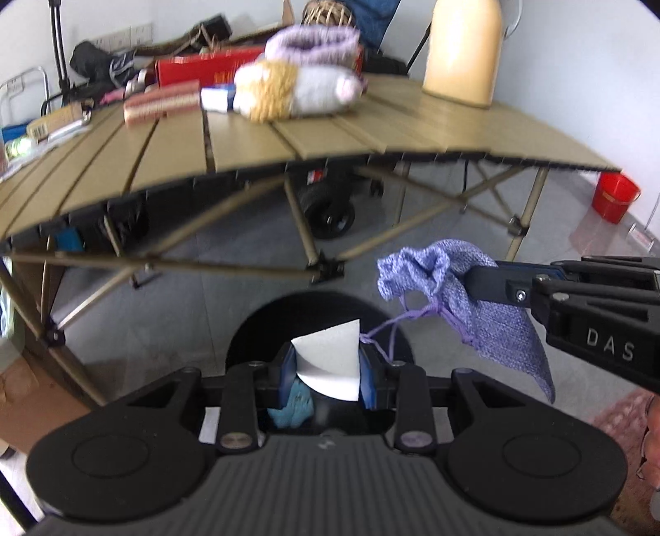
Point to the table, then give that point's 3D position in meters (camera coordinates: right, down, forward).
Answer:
[338, 136], at (0.009, -0.113, 0.234)

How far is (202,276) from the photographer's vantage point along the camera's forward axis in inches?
32.10

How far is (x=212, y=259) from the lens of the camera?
0.87m

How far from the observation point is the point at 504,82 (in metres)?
1.81

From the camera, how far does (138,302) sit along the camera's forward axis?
0.73 meters

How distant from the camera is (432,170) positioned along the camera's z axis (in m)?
1.41

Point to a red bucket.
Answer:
(614,196)

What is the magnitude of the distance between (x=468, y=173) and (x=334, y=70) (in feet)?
4.65

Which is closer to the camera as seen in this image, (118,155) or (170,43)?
(118,155)

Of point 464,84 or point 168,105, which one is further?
point 464,84

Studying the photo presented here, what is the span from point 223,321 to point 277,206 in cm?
52.5

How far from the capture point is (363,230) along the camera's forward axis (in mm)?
998

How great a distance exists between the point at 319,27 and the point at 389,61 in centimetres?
75.4

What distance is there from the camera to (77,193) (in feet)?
0.55

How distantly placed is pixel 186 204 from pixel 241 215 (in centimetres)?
26.5

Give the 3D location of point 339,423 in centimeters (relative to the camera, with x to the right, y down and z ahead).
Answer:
(2.2, 28.5, 53.8)

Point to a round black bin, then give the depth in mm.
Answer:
(288, 313), 421 mm

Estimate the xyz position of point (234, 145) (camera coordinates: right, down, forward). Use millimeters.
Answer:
(-72, -100, 217)

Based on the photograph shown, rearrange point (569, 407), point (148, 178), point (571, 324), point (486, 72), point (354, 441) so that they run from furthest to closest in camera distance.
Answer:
1. point (569, 407)
2. point (486, 72)
3. point (148, 178)
4. point (571, 324)
5. point (354, 441)

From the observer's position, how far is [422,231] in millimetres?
1015
